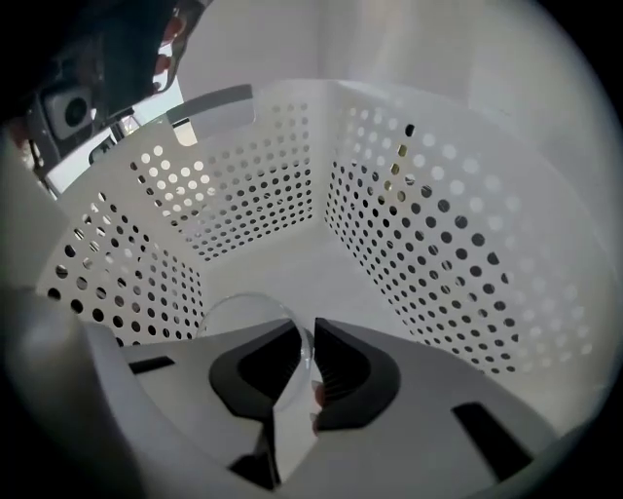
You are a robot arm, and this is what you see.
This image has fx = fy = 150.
Q: Give me the range from the camera to the spot at pixel x=229, y=342. (in centimetres) Round it.
A: That's 7 cm.
